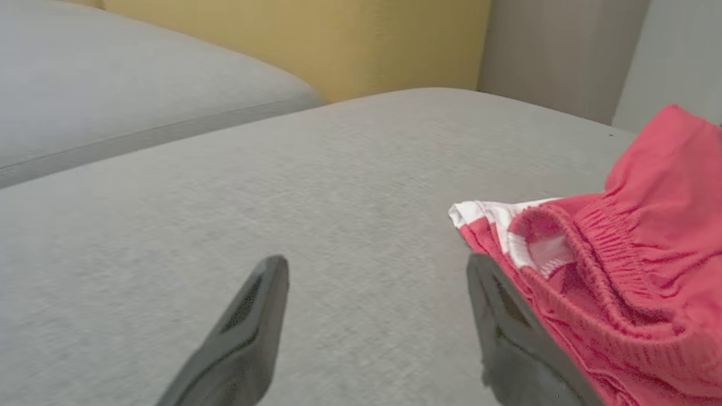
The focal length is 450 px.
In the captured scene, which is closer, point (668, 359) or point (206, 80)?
point (668, 359)

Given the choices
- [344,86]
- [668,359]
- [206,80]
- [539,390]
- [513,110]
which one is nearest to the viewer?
[539,390]

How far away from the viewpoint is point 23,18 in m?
0.959

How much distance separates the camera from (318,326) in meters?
0.192

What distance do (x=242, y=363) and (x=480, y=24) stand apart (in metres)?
0.805

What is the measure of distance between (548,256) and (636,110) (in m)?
0.840

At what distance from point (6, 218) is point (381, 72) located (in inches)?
21.57

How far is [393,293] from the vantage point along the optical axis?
0.699ft

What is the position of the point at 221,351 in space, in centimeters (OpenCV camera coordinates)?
(-2.3, 2.5, 7.5)

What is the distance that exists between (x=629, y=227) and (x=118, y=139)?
1.611 feet

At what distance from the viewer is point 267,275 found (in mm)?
95

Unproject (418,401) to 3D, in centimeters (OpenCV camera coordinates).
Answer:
(2.2, 7.5, 16.5)

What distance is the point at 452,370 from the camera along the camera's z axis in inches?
7.02

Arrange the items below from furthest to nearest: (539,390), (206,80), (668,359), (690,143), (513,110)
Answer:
(206,80) → (513,110) → (690,143) → (668,359) → (539,390)

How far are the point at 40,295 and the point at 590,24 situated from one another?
0.790 metres

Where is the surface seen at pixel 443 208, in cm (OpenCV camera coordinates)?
(5.3, 0.4, 28.7)

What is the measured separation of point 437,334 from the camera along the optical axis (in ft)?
0.635

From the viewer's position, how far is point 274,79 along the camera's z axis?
0.703 m

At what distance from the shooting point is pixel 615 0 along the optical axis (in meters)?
0.717

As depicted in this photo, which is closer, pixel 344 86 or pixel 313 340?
pixel 313 340

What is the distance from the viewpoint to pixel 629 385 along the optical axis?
16.2 centimetres

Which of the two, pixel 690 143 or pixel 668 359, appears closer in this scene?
pixel 668 359

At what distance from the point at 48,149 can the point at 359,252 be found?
38.7 centimetres
